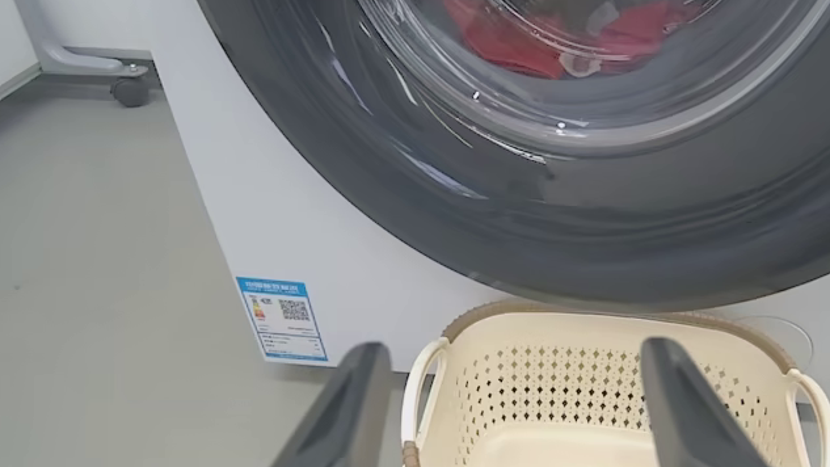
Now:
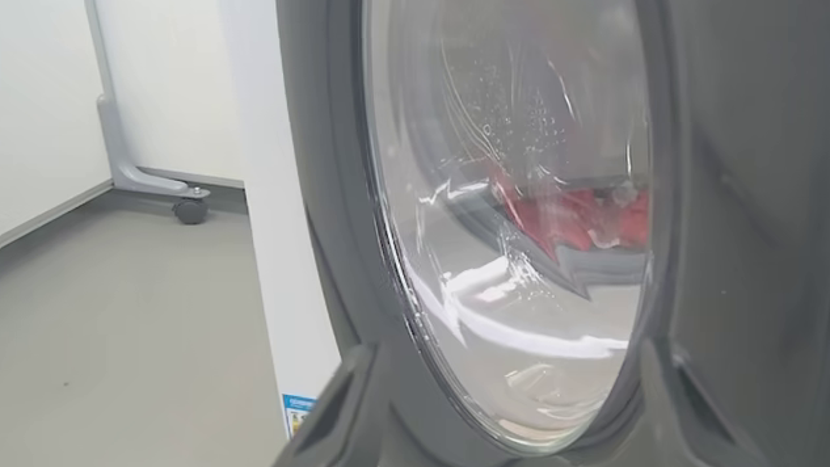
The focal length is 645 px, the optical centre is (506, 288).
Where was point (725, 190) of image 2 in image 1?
moved
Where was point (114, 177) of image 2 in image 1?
[41, 61]
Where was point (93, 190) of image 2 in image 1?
[20, 78]
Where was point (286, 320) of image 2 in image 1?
[224, 195]
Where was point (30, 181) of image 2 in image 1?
out of view
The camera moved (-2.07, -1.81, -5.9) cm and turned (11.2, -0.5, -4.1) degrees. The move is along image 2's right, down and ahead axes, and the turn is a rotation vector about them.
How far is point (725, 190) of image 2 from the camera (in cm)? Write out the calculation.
Same point in image 1: it moved, so can't triangulate
Depth ~ 11.6 cm
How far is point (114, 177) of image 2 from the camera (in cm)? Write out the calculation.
Same point in image 1: (41, 61)
Lens distortion: too large to triangulate
Depth ~ 121.6 cm
